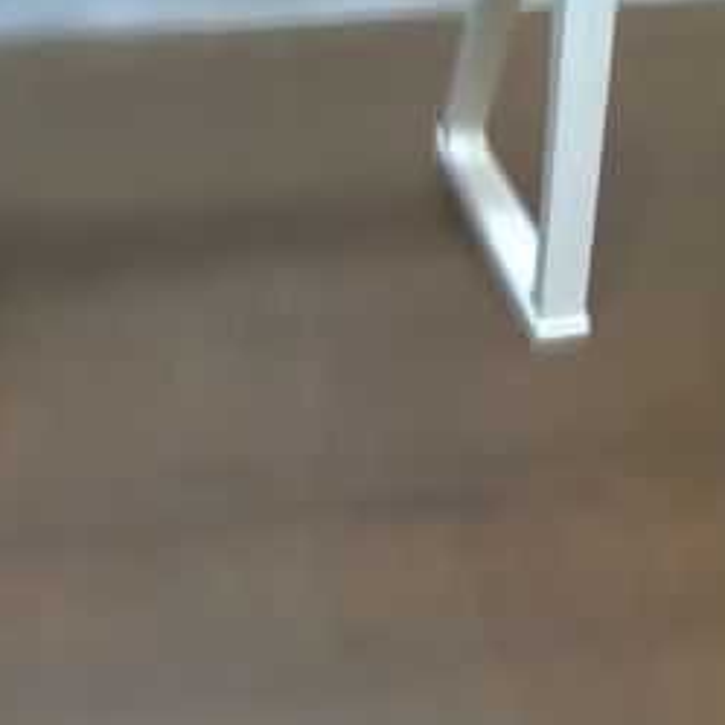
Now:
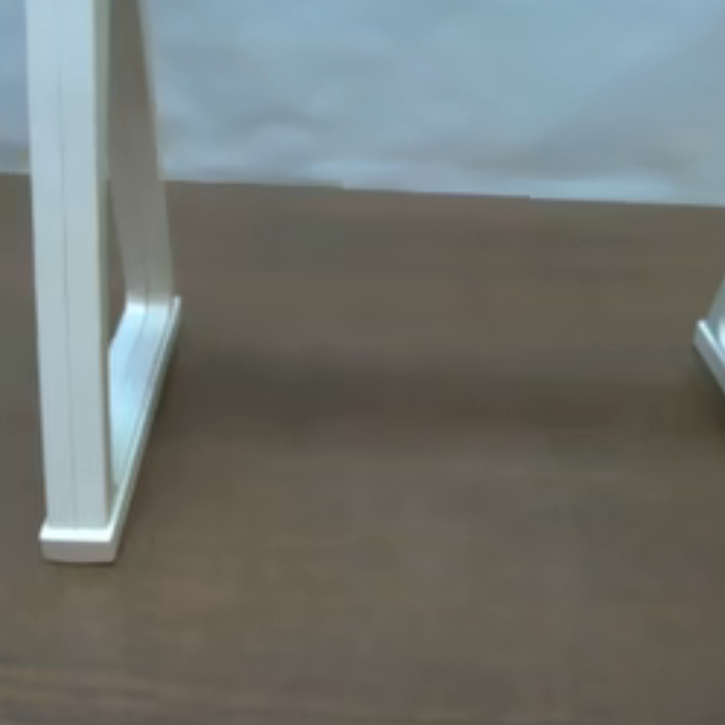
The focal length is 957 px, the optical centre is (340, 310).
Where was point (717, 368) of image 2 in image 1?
[449, 173]
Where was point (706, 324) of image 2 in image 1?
[441, 132]
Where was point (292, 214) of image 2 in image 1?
[62, 66]
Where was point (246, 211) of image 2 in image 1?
[15, 69]
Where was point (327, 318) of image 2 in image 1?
[105, 171]
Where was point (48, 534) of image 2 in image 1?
out of view
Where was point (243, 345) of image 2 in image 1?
[29, 208]
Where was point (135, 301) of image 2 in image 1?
out of view
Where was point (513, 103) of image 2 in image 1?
out of view
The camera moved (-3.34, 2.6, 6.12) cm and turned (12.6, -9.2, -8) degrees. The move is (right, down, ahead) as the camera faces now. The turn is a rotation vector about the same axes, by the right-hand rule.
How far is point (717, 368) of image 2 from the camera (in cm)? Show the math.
In image 1: (449, 173)
Lens distortion: small
Corrected for the turn = (449, 173) rotated by (-12.6, 9.2, 8) degrees = (612, 411)
Disparity in x = 612 - 717 = -105 px
Pixels from centre = 612 - 340 = 272 px
Depth = (focal length · move right - pixels from centre · move ahead) / disparity = (957 · (-3.34) - 272 · 6.12) / (-105) = (-3196.38 - 1664.64) / (-105) = -4861.02 / (-105) = 46.3 cm
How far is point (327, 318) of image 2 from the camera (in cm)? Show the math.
In image 1: (105, 171)
Lens distortion: small
Corrected for the turn = (105, 171) rotated by (-12.6, 9.2, 8) degrees = (271, 363)
Disparity in x = 271 - 327 = -56 px
Pixels from centre = 271 - 340 = -69 px
Depth = (focal length · move right - pixels from centre · move ahead) / disparity = (957 · (-3.34) - (-69) · 6.12) / (-56) = (-3196.38 - (-422.28)) / (-56) = -2774.1 / (-56) = 49.5 cm
